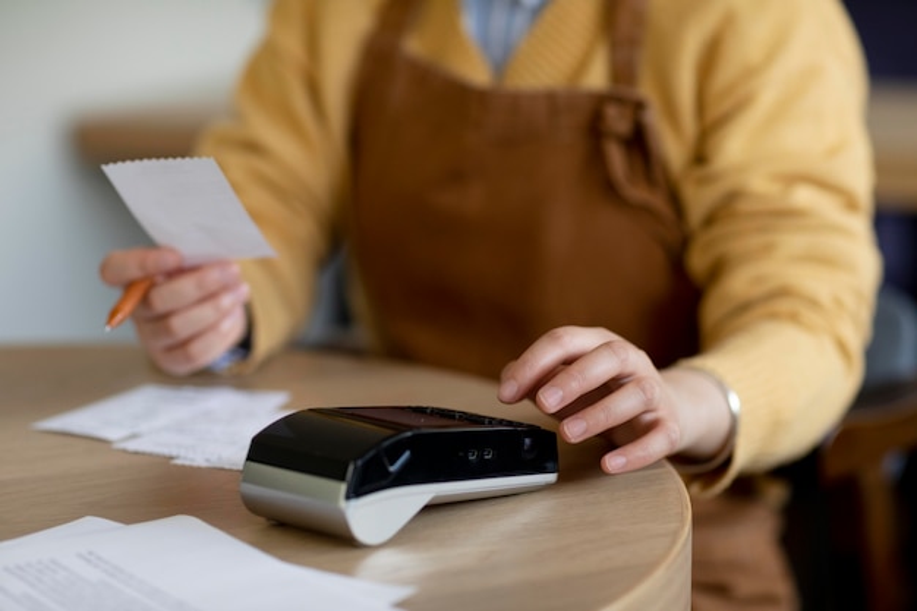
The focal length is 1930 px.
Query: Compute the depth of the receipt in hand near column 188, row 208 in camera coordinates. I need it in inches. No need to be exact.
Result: 42 inches
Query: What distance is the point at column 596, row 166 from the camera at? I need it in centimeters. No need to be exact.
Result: 129 centimeters
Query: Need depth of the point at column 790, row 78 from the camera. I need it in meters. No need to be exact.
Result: 1.25 meters
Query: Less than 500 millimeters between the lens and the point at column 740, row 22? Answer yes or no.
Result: no
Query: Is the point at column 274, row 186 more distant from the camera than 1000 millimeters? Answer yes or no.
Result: yes
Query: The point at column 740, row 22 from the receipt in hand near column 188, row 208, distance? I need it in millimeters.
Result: 407 millimeters
